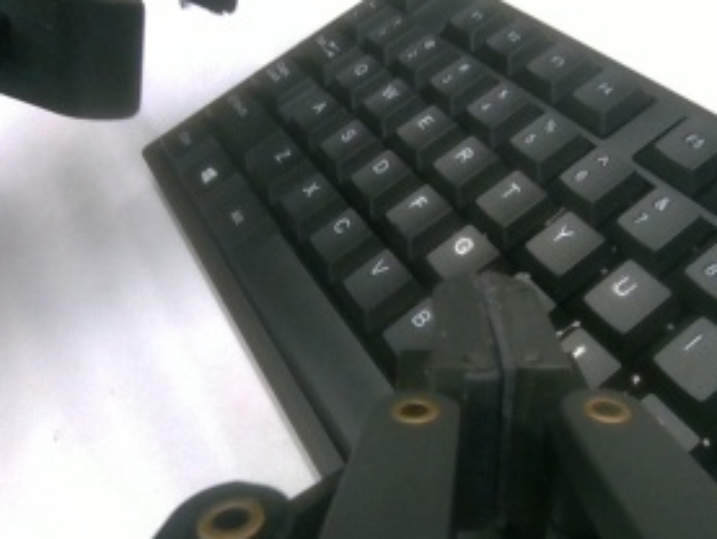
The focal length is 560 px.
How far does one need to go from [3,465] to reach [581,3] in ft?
0.786

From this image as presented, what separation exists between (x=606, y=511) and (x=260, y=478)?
0.345 ft

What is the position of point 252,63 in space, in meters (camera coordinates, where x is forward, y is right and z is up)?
(0.243, -0.043, 0.086)

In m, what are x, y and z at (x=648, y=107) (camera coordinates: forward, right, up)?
(0.139, 0.076, 0.043)

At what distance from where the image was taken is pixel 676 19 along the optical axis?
18.1cm

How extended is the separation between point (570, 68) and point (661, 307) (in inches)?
3.05

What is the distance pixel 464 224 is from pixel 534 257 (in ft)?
0.074

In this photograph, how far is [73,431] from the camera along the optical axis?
0.549 ft

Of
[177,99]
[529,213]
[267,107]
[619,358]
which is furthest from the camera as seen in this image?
[177,99]

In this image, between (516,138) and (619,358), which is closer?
(619,358)

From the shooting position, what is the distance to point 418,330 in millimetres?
123

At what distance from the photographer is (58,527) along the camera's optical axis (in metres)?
0.152

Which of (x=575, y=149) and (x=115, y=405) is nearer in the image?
(x=575, y=149)

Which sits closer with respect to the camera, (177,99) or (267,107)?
(267,107)

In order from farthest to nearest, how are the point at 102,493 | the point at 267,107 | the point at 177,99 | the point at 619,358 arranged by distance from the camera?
the point at 177,99 → the point at 267,107 → the point at 102,493 → the point at 619,358

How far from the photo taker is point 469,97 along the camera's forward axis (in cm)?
16.1

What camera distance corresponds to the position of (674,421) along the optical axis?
9.6cm

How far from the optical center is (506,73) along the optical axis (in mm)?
164

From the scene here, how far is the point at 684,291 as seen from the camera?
110 millimetres

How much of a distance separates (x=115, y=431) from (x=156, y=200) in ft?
0.281

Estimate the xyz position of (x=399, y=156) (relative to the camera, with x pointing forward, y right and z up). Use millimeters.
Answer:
(163, 12, 32)

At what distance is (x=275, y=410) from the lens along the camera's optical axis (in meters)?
0.150

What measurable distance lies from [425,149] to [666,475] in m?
0.116
